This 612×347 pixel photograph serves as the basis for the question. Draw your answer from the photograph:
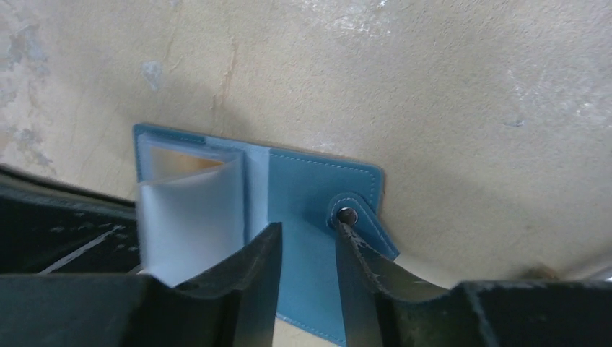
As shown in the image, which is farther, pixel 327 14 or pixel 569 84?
pixel 327 14

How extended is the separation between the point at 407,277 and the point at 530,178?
0.079 m

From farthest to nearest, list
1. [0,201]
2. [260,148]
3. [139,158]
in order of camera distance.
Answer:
[139,158], [260,148], [0,201]

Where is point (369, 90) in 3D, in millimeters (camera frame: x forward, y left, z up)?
(138, -25, 38)

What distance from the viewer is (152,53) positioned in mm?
178

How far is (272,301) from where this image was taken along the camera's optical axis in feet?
0.357

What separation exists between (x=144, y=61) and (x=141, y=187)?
9.2cm

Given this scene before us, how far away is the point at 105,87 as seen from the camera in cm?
20.1

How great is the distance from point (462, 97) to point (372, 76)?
3.8 centimetres

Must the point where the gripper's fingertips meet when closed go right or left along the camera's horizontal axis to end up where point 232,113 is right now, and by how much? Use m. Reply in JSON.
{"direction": "left", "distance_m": 0.041}

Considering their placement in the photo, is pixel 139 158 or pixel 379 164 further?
pixel 139 158

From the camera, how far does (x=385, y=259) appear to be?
97 mm

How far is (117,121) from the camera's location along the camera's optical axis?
20.6 centimetres

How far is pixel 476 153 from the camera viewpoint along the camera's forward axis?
0.129m

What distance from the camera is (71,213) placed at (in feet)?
0.409

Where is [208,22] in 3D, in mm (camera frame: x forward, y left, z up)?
(158, 52, 79)

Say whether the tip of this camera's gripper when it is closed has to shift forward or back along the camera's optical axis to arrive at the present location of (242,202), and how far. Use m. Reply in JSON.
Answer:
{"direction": "forward", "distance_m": 0.028}

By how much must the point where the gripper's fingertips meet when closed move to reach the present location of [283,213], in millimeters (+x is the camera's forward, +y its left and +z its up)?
(26, 14, 6)

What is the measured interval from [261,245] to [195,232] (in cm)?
5.3

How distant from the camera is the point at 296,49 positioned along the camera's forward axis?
0.145 m

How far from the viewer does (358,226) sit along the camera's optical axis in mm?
157

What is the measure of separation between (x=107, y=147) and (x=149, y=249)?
12.1 centimetres

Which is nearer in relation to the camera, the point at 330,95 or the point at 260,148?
the point at 330,95

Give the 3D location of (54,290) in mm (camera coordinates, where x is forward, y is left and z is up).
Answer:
(32, 27, -12)

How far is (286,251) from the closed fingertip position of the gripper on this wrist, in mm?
39

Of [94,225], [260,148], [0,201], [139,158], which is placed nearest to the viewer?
[0,201]

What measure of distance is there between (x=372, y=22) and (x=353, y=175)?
6.7cm
